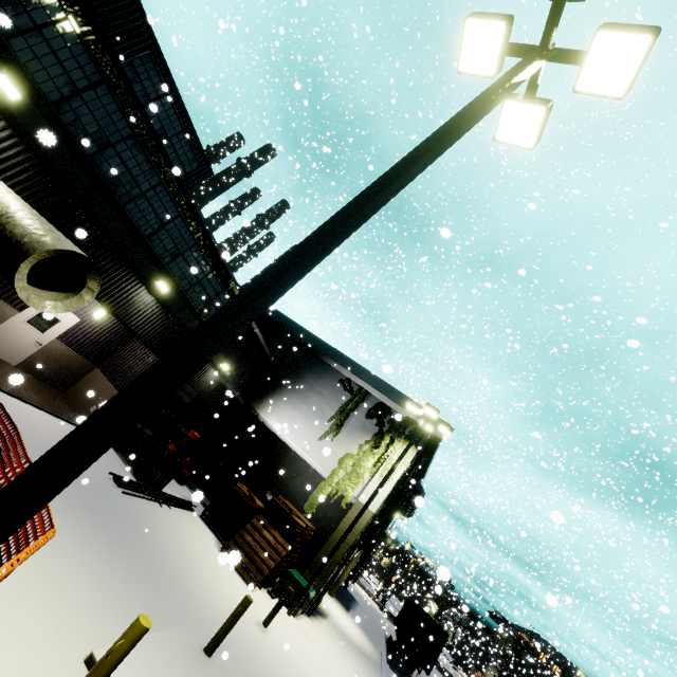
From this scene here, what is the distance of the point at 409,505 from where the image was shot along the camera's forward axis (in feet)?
90.3

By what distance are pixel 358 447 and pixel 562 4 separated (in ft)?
56.9

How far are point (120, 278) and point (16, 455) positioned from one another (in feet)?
23.6

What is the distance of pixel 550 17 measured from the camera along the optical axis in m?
4.44

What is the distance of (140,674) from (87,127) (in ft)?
38.1

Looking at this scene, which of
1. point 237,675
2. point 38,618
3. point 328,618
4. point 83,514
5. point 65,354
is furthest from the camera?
point 328,618

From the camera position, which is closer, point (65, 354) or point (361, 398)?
point (65, 354)

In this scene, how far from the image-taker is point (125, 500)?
10.1 m

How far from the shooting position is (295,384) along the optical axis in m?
20.8

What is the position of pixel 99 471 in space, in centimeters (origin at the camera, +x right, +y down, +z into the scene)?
(-735, 409, 1043)

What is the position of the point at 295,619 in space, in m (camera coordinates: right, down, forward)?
(-1.64, 10.75, 12.96)

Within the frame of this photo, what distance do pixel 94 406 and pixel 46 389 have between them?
1636mm

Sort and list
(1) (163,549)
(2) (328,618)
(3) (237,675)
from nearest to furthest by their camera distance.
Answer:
(3) (237,675) < (1) (163,549) < (2) (328,618)

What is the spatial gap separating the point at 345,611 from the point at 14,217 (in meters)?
26.5

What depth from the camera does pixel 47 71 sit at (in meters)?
7.67

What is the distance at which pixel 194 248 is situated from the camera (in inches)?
501

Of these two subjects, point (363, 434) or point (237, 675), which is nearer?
point (237, 675)

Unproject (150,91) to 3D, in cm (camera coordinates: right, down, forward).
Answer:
(-656, -863, 1183)

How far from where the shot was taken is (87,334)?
13141 mm

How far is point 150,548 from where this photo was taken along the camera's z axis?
8.95m

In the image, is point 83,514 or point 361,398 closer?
point 83,514

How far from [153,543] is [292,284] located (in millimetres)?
10067

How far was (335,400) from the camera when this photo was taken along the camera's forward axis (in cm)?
1994
